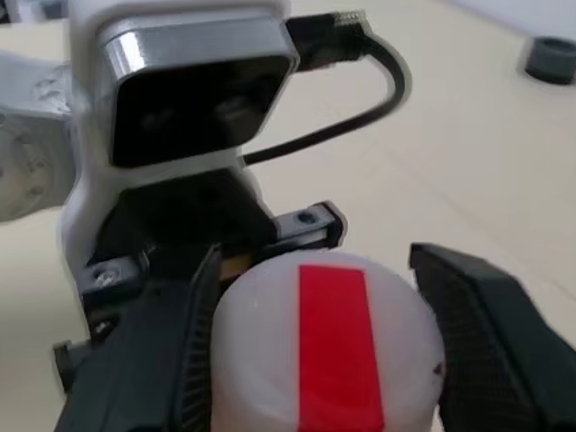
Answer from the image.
From the viewpoint of this photo, point (569, 294) is 335 mm away.
distance from point (166, 324) to point (406, 322) is roughly 37 mm
Measured in 3D, the distance from point (0, 147) to point (318, 265) is 145 mm.
Along the camera's viewing axis, point (0, 147) is 184 mm out.
The straight-line distance between point (63, 103) and point (340, 271) is 145 mm.
